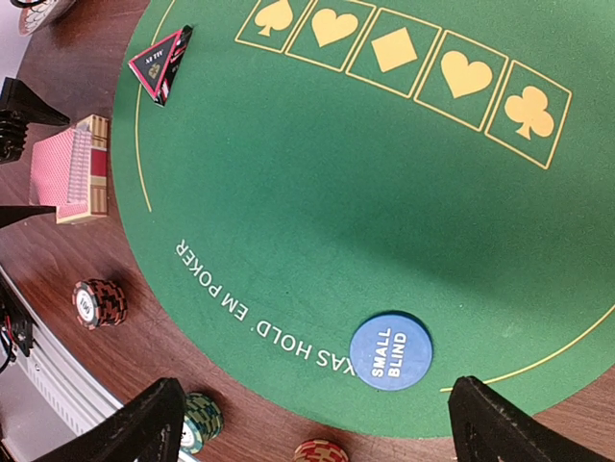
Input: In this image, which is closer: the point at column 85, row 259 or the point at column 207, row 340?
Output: the point at column 207, row 340
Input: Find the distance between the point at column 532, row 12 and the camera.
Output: 14.6 cm
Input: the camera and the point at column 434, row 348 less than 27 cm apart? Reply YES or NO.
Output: YES
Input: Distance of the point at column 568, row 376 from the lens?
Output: 14.4 cm
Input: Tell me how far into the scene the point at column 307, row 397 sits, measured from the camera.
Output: 19.3 cm
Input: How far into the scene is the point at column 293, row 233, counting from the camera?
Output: 19.5 cm
